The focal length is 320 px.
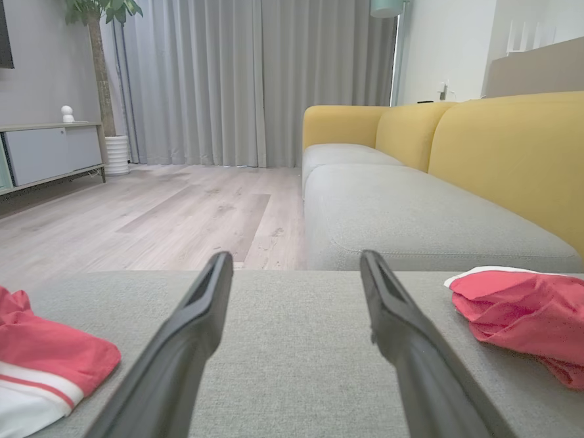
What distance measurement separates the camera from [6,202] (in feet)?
7.095

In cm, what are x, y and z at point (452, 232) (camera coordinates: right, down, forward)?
(34.8, 3.0, 69.0)

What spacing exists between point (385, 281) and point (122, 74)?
4308 millimetres

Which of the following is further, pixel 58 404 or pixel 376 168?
pixel 376 168

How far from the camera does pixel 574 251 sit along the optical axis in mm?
674

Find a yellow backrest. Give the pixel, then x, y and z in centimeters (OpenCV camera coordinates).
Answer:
(563, 156), at (67.9, -15.7, 78.3)

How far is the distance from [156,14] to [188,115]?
104.8cm

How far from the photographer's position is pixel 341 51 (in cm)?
349.2

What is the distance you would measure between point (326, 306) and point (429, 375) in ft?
1.010

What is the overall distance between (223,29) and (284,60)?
0.708 meters

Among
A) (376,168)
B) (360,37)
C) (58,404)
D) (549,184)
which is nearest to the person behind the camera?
(58,404)

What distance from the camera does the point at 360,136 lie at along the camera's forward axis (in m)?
2.819

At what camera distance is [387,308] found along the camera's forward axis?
0.078m

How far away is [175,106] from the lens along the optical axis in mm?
3682

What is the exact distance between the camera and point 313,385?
0.250 meters

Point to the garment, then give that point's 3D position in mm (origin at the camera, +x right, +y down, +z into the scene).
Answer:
(544, 313), at (202, 76, 246)

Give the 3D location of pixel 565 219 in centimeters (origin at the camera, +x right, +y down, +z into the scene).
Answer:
(66.4, 0.1, 75.4)

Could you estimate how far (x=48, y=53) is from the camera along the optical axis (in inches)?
102.02

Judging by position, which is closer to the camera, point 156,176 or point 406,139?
point 406,139
